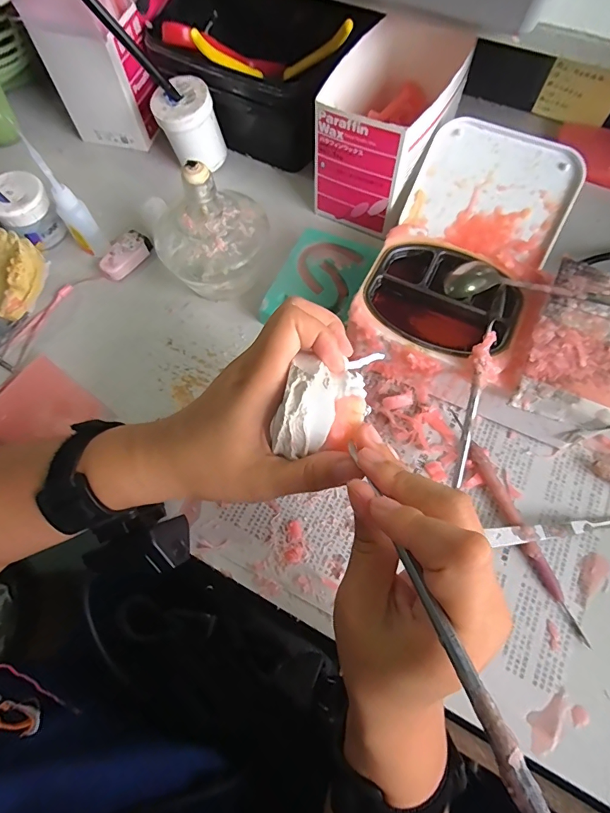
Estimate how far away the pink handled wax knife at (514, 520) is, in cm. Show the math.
Edge pixels: (473, 442), (580, 641)
True size parallel to the image plane ≈ 16.0 cm
Size in pixels = √((580 − 473)² + (641 − 442)²) = 226 px
Focal length ≈ 420 px
Distance from the camera = focal length × true size ÷ size in pixels = 420 × 16.0 ÷ 226 = 29.7 cm
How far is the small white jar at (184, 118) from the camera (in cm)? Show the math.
Edge pixels: (171, 78), (217, 170)
True size parallel to the image plane ≈ 10.3 cm
Size in pixels = √((217 − 171)² + (170 − 78)²) = 103 px
Distance from the camera = focal length × true size ÷ size in pixels = 420 × 10.3 ÷ 103 = 42.0 cm
